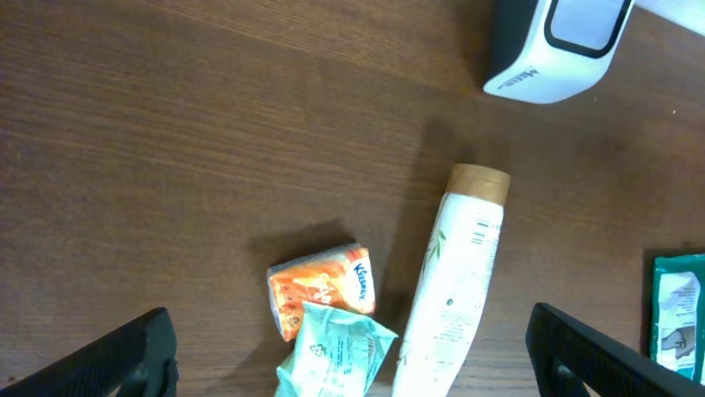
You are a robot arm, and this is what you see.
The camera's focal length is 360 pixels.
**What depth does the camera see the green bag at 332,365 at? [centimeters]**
about 24.8 cm

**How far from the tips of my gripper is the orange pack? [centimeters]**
about 16.4 cm

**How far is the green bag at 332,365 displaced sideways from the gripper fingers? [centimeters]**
1.4 cm to the left

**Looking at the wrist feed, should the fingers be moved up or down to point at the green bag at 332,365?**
down

